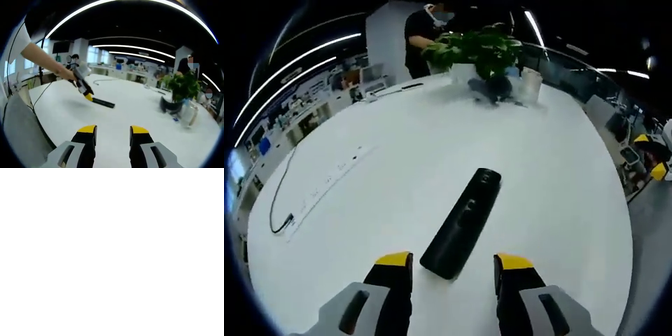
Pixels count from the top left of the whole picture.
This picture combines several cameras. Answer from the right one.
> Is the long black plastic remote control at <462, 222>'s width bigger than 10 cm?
Nope
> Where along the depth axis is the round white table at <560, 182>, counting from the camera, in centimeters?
21.1
